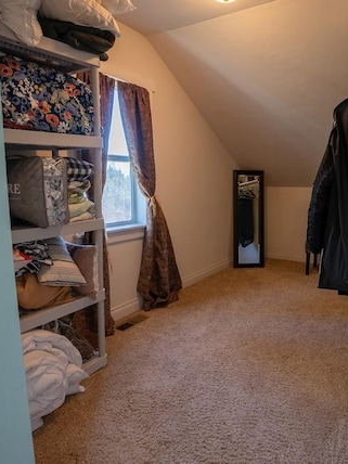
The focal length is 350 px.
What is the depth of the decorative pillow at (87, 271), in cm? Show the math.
Opposite edges: (81, 244), (87, 296)
Real size ≈ 31.3 cm
Size in the image = √((87 - 81)² + (296 - 244)²) = 52 px
Depth = focal length × real size / size in the image = 350 × 31.3 / 52 = 210.7 cm
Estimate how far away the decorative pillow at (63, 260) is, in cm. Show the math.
Opposite edges: (61, 237), (62, 286)
Real size ≈ 26.6 cm
Size in the image = √((62 - 61)² + (286 - 237)²) = 49 px
Depth = focal length × real size / size in the image = 350 × 26.6 / 49 = 190.0 cm
